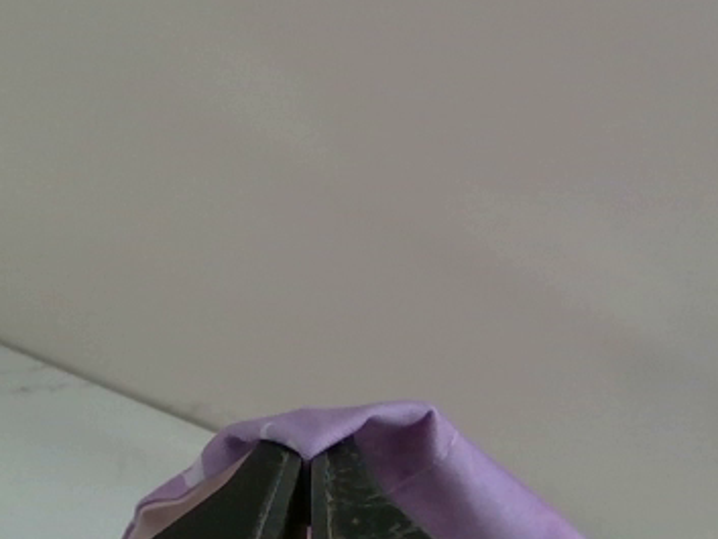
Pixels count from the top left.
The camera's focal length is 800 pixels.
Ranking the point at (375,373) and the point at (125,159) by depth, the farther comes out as the point at (375,373).
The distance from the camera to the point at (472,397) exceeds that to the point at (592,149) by 15.4cm.
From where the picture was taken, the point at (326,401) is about 62.5cm away.
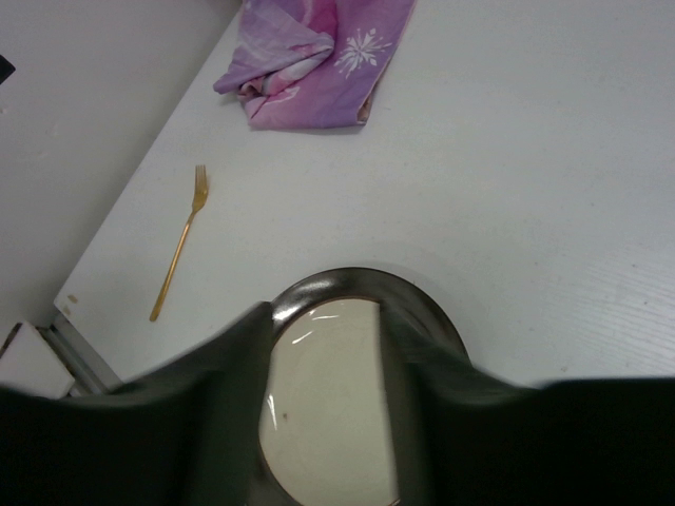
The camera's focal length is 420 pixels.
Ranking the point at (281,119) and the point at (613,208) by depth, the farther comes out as the point at (281,119).
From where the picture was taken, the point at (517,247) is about 32.7cm away.
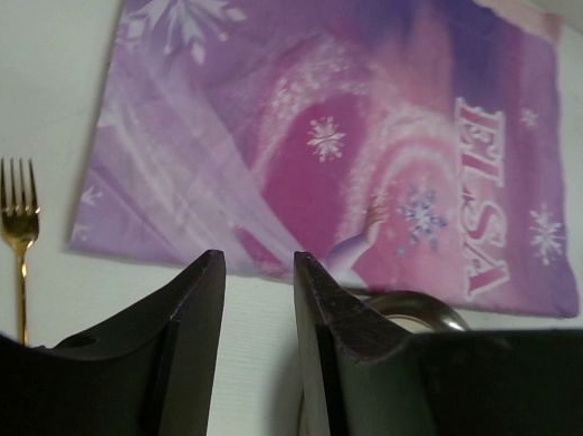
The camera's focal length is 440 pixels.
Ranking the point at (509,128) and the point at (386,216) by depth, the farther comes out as the point at (509,128).
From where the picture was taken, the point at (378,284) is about 40.8cm away.
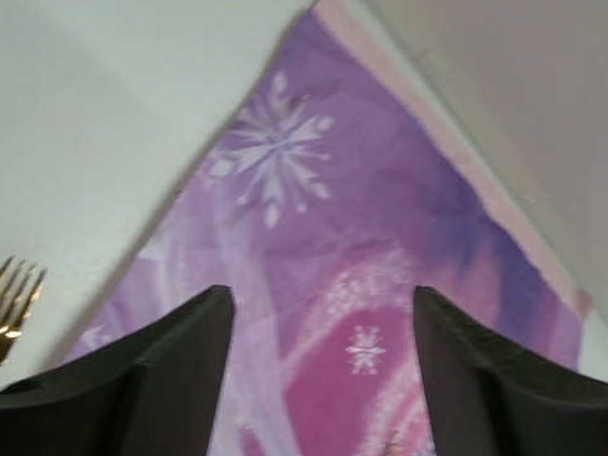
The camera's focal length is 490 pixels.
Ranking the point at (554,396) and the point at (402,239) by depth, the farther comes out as the point at (402,239).
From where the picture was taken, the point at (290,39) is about 42.6cm away.
